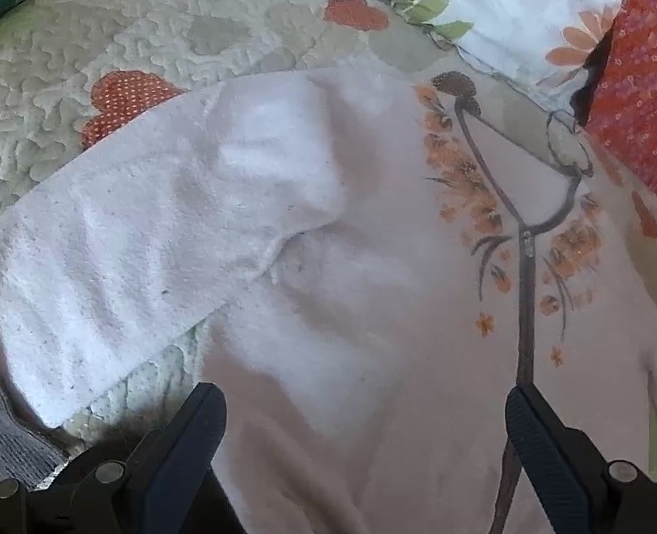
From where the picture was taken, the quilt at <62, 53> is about 0.24 m away.
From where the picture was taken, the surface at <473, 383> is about 0.26 m away.
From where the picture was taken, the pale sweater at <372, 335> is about 0.25 m away.
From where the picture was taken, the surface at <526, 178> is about 0.40 m away.
